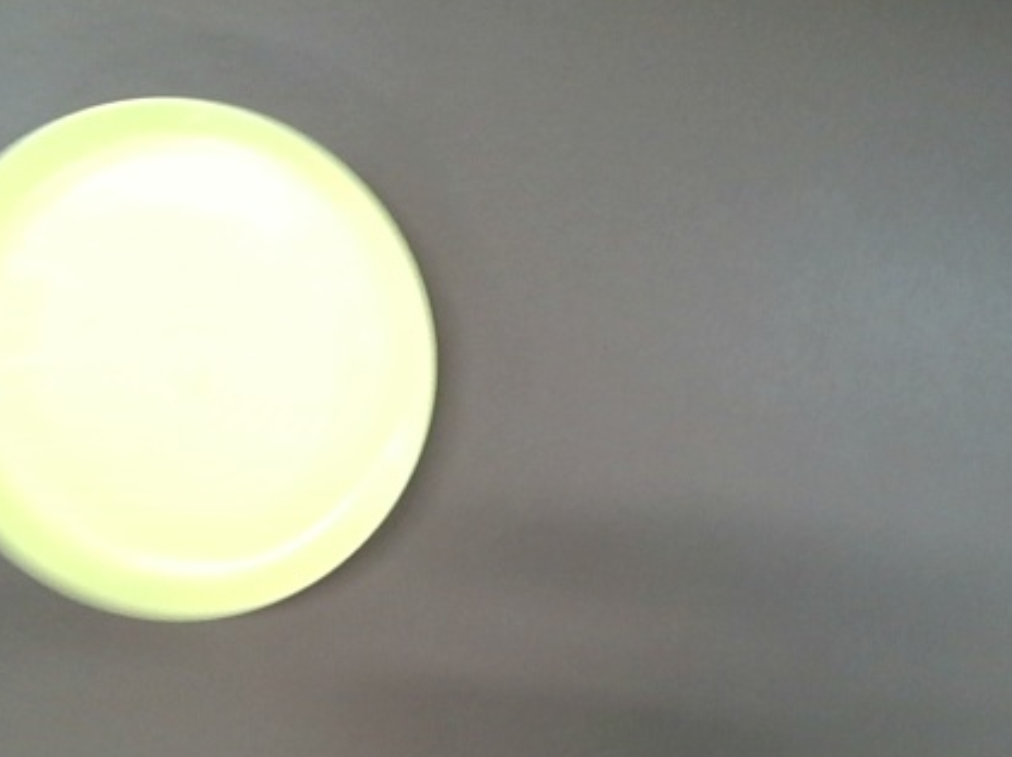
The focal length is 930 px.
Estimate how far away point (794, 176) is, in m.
0.34
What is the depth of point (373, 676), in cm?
37.8
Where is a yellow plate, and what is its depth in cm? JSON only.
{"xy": [171, 347], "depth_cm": 34.6}
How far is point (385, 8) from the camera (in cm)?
32.9
